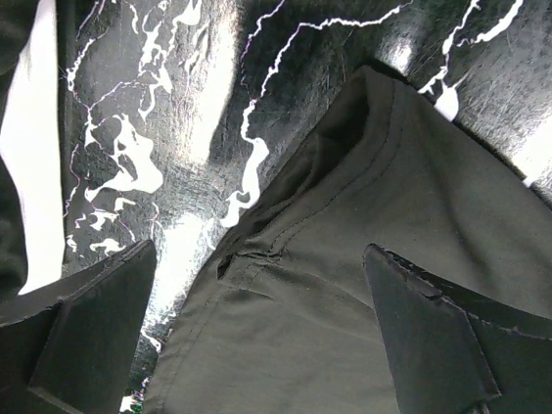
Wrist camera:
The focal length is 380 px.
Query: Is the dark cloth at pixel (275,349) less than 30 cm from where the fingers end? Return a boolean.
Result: true
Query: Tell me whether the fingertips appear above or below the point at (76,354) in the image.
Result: above
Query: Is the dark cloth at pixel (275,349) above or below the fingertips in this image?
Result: below
